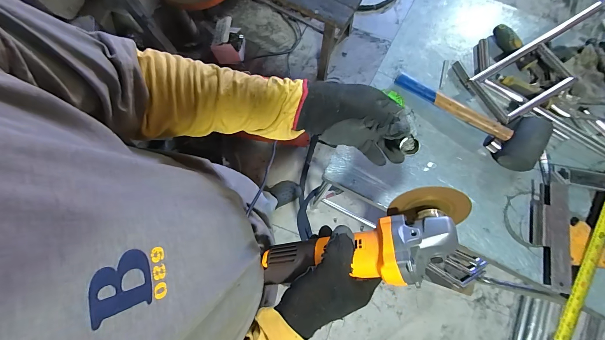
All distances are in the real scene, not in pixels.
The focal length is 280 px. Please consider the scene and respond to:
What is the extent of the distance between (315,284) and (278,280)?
0.082 m

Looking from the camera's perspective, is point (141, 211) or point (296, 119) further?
point (296, 119)

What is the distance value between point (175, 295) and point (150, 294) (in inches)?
0.93

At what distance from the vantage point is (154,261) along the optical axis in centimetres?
20.8

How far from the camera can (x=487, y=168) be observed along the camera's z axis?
0.571m

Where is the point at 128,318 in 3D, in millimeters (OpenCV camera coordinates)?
(-111, 95, 178)

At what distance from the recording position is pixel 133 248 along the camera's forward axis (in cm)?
19.5

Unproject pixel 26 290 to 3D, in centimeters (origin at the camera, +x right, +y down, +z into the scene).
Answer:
(-13.7, 6.0, 13.9)

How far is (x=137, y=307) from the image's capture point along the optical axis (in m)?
0.186

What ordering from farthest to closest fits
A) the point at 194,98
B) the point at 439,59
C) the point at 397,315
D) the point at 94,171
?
the point at 397,315, the point at 439,59, the point at 194,98, the point at 94,171

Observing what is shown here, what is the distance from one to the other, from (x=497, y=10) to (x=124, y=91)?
0.784m

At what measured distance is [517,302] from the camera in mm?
1303

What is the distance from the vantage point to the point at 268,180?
1497 mm

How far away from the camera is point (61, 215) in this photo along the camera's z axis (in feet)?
0.531

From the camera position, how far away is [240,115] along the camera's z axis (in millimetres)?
368

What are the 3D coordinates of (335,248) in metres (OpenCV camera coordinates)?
(0.039, 0.094, 0.329)

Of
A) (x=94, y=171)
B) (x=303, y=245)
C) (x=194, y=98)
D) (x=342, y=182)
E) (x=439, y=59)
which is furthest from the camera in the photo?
(x=439, y=59)

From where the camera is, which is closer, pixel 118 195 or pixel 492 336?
pixel 118 195

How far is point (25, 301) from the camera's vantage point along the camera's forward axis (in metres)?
0.138

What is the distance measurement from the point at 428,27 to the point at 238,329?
0.713m

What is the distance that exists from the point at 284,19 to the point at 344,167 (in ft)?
4.604

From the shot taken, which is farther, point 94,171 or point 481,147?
point 481,147

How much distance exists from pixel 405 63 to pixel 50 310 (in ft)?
2.218
